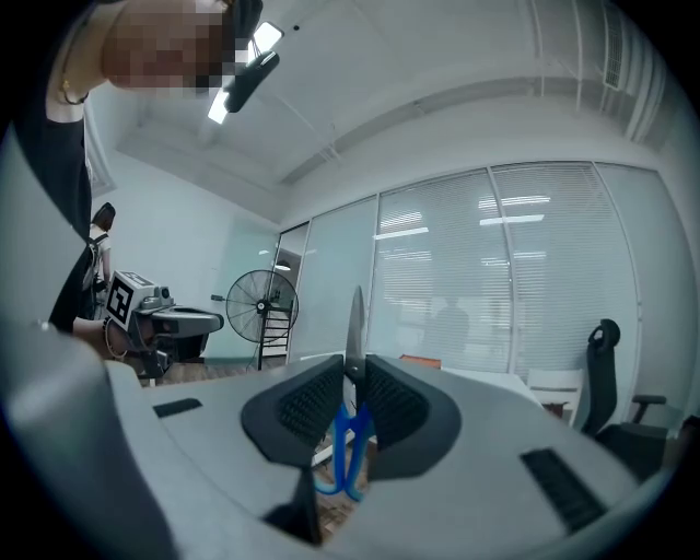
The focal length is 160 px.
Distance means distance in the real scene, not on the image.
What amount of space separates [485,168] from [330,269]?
176.3 centimetres

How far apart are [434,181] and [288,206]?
2.506m

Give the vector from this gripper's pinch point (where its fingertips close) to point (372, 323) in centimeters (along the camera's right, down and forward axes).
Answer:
(16.9, 35.8, 126.0)

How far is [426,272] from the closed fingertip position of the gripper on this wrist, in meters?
1.227

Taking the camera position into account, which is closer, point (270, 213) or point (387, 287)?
point (387, 287)

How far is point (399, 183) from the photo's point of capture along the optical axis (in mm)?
1453

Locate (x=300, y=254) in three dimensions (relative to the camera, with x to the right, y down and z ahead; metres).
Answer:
(-0.793, -0.313, 2.359)

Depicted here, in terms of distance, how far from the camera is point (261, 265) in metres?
2.490

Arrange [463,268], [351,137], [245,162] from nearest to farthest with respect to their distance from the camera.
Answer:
1. [463,268]
2. [351,137]
3. [245,162]

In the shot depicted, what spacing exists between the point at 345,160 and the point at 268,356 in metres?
3.317

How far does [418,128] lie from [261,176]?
2662mm

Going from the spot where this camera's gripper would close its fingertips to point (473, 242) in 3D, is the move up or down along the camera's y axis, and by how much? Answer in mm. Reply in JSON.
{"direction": "up", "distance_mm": 294}

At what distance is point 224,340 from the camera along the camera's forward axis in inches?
76.35

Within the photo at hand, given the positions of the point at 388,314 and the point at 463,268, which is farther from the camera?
the point at 388,314

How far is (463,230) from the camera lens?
108.6cm

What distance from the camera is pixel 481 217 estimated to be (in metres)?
1.011

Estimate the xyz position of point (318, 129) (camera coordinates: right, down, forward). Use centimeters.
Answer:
(-47.0, -197.4, 175.9)

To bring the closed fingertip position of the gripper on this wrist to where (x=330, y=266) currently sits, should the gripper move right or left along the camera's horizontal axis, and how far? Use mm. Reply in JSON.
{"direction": "left", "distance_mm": 241}

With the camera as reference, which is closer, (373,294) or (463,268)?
(463,268)

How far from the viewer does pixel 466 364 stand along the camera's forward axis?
88.0cm

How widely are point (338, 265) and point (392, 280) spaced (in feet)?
2.046

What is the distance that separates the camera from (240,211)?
7.359ft

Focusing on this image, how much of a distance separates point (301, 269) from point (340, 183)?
126.8 cm

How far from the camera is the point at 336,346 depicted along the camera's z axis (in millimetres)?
1492

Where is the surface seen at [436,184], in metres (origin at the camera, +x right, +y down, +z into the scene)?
(0.752, -0.822, 1.275)

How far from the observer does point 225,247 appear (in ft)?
6.799

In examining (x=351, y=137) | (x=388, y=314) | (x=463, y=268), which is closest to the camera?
(x=463, y=268)
